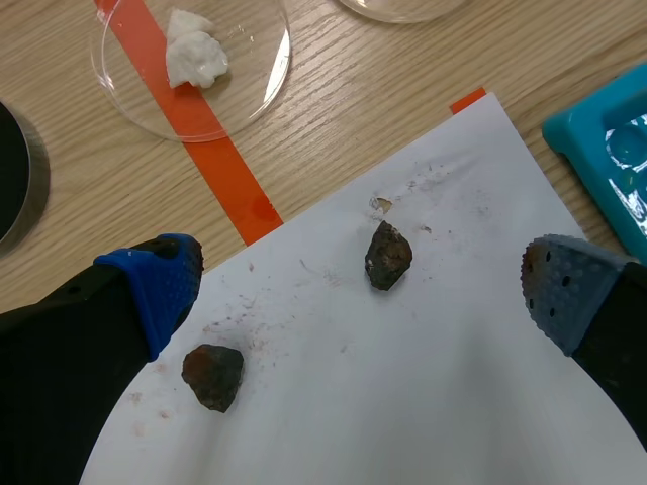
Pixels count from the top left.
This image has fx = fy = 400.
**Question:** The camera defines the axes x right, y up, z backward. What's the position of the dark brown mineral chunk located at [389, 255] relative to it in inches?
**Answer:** (1.0, -0.1, -6.4)

